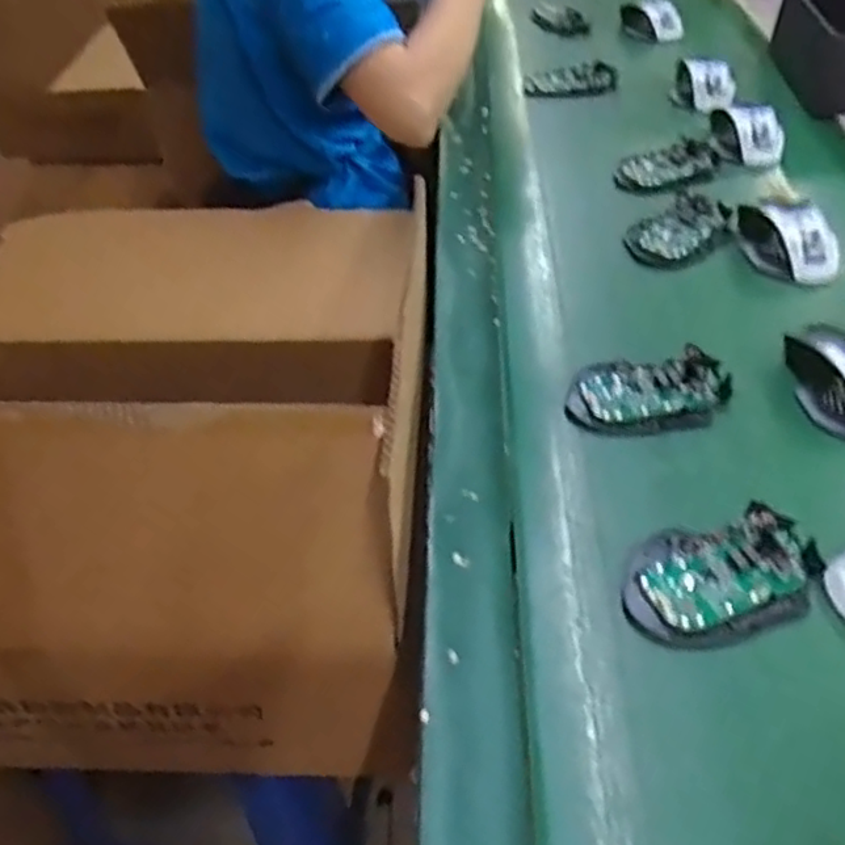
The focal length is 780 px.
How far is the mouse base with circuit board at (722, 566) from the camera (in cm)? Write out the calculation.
Endpoints: (624, 612), (816, 543)
True span ≈ 11.6 cm
Span in pixels = √((816 - 624)² + (612 - 543)²) = 204 px
Depth = focal length · true span / span in pixels = 780 · 11.6 / 204 = 44.4 cm
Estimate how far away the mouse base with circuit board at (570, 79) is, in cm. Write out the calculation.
Endpoints: (523, 86), (617, 75)
True span ≈ 11.9 cm
Span in pixels = √((617 - 523)² + (86 - 75)²) = 95 px
Depth = focal length · true span / span in pixels = 780 · 11.9 / 95 = 97.7 cm
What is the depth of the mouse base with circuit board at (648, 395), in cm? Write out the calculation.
Endpoints: (565, 412), (731, 377)
True span ≈ 12.2 cm
Span in pixels = √((731 - 565)² + (412 - 377)²) = 170 px
Depth = focal length · true span / span in pixels = 780 · 12.2 / 170 = 56.0 cm
